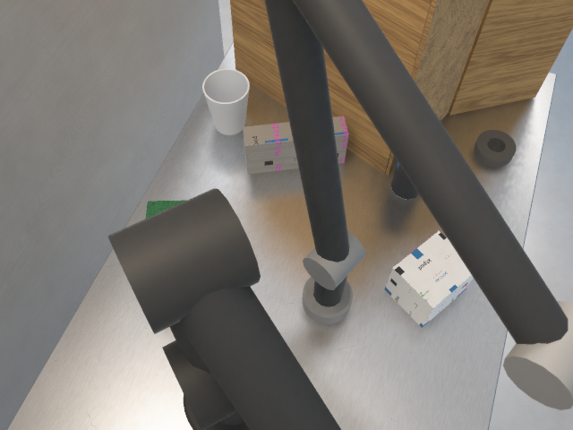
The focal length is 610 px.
Please estimate how far the box at pixel (428, 279) lies from the cup at pixel (227, 91). [millimetres] Leave out the unit. -> 495
Please estimate how far point (192, 262) lies from point (414, 266). [millimetres] Leave out the unit. -> 432
Please estimate how far point (278, 80) lies from point (380, 155). [millimetres] Leave out the unit. -> 233
Please estimate how far point (224, 73) lies from point (270, 387). [millimetres] Leave out the unit. -> 632
So how far away from us is the box at pixel (428, 279) in this picture in millimetres? Leave out the unit. -> 882
Which is nearest the camera out of point (270, 387) and the cup at pixel (227, 91)? -> point (270, 387)
How far does point (278, 80) lie from the point of view of this shot in millimetres? Leave out the unit. -> 1102
